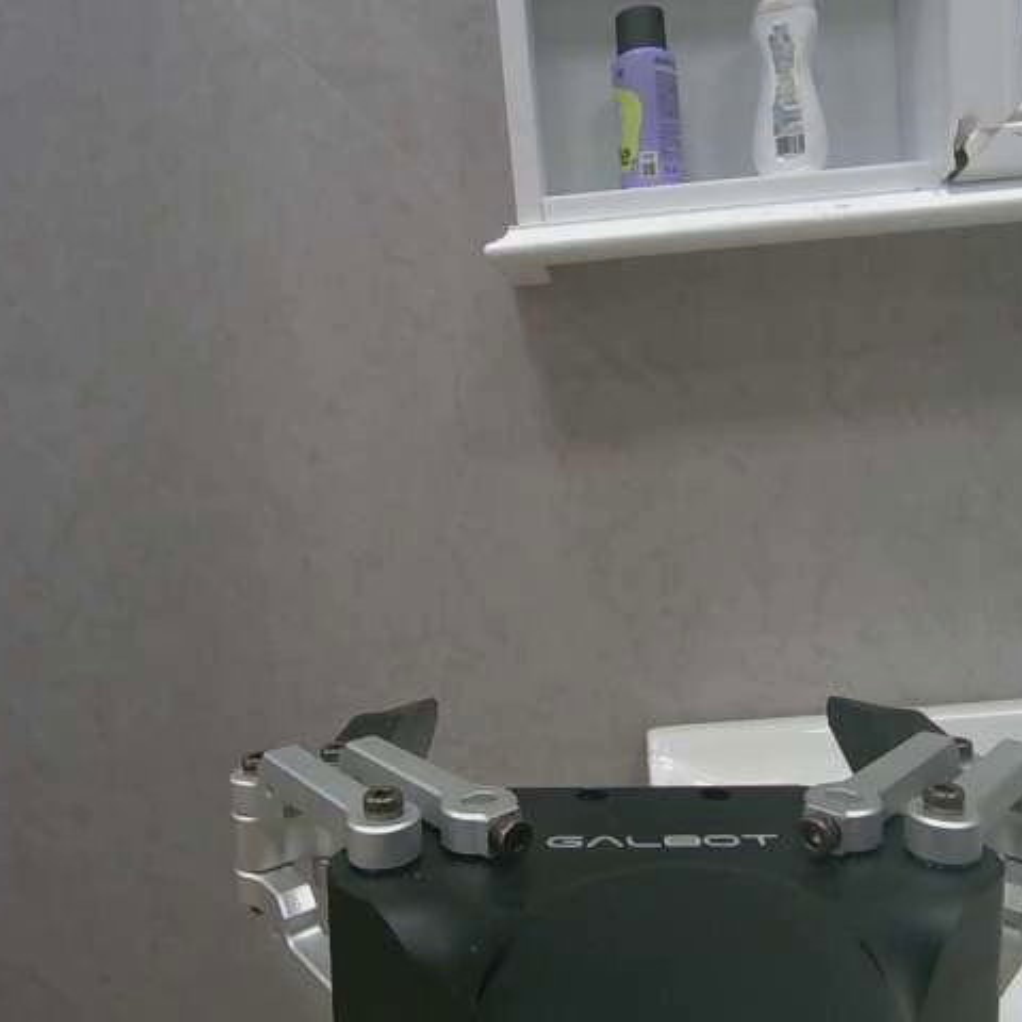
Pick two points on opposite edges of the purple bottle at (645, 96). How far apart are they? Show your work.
True span ~ 4.0 cm
Endpoints: (617, 98), (677, 94)
Span in the image = sqrt((677 - 617)**2 + (98 - 94)**2) = 60 px
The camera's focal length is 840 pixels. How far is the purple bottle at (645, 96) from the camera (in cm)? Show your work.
Depth = focal length * true span / span in the image = 840 * 4.0 / 60 = 56.0 cm
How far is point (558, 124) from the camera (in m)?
0.626
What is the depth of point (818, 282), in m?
0.637
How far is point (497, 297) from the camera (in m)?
0.650
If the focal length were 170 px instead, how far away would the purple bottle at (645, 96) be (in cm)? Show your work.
Depth = focal length * true span / span in the image = 170 * 4.0 / 60 = 11.3 cm
